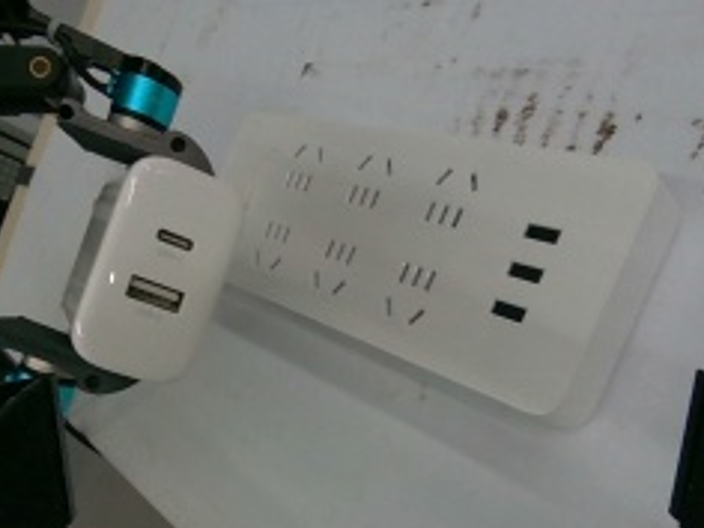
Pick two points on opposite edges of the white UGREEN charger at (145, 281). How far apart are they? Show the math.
Actual size ≈ 4.6 cm
Endpoints: (114, 372), (185, 169)
Size in the image = √((185 − 114)² + (372 − 169)²) = 215 px
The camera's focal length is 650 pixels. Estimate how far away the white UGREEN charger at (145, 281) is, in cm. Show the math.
Depth = focal length × actual size ÷ size in the image = 650 × 4.6 ÷ 215 = 13.9 cm
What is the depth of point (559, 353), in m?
0.203
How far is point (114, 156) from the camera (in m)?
0.166
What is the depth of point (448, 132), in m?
0.286
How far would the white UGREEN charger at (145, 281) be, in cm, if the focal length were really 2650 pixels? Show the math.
Depth = focal length × actual size ÷ size in the image = 2650 × 4.6 ÷ 215 = 56.7 cm
